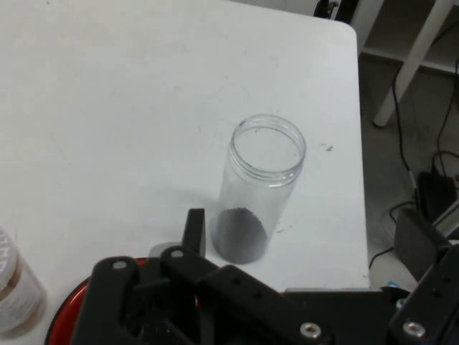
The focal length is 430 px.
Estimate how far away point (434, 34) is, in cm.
105.2
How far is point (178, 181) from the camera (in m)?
0.525
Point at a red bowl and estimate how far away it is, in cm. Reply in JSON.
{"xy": [59, 334], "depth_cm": 36.3}
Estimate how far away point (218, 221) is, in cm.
43.4
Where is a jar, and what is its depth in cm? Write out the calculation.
Location: (267, 151)
Opposite edges: (222, 181), (288, 197)
Apparent span = √((288 - 222)² + (197 - 181)²) = 68 px
True span ≈ 5.9 cm
Distance from the camera = focal length · true span / apparent span = 430 · 5.9 / 68 = 37.3 cm
